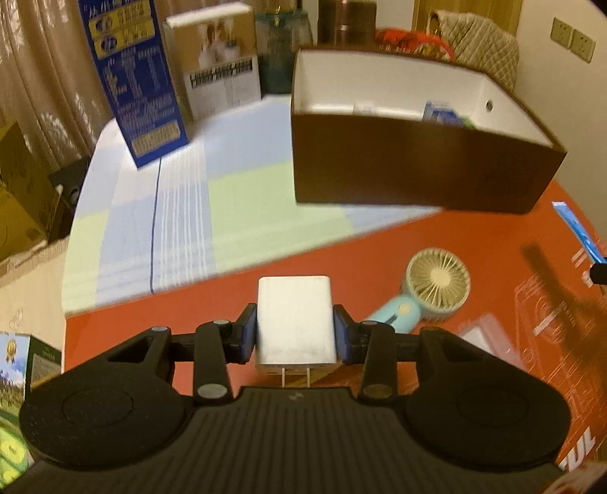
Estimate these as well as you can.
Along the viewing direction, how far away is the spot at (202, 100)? 41.5 centimeters
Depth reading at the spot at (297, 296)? 14.1 centimeters
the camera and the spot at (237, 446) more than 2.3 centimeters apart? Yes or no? Yes
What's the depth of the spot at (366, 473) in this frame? 3.6 centimeters
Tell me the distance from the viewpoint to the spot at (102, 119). 111.3 centimeters
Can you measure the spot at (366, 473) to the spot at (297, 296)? 10.6 centimeters
